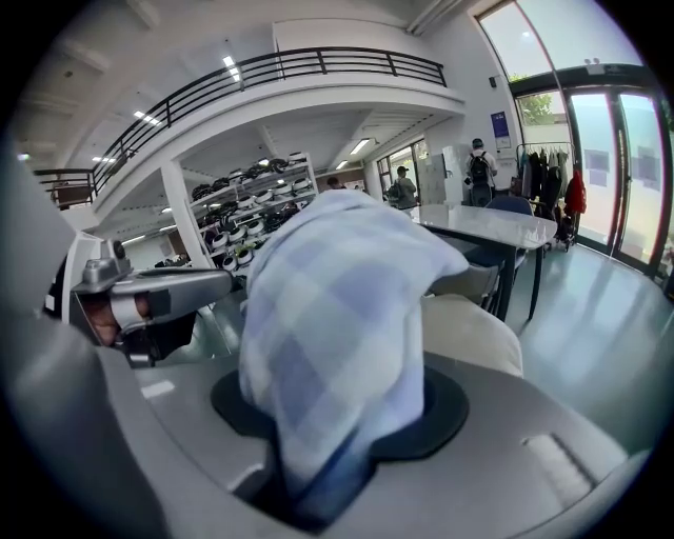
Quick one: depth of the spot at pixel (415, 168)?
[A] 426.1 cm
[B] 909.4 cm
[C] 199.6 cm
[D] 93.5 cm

A

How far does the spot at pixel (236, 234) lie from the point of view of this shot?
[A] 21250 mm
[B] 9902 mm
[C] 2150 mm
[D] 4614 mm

C

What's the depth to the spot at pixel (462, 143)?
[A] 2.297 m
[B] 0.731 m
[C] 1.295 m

A

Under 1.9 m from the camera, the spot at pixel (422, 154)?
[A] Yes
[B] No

B

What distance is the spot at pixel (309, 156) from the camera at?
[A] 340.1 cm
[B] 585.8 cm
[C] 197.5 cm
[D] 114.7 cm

C

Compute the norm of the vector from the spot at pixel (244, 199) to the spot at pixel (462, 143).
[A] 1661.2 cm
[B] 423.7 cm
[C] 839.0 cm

B

